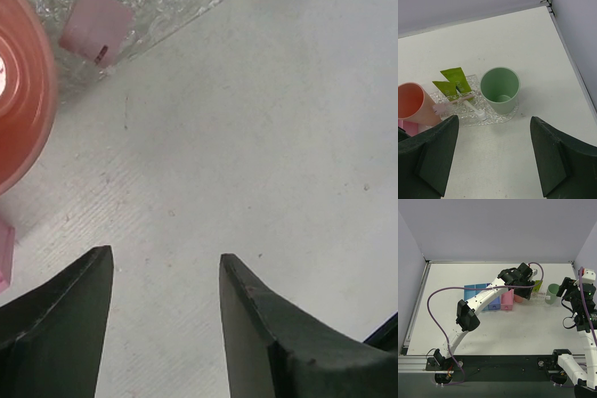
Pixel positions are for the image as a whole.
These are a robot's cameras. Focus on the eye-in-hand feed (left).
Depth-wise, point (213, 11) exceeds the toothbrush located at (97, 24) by 11.6 centimetres.
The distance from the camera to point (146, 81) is 28.3 centimetres.
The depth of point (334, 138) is 34.0 centimetres.
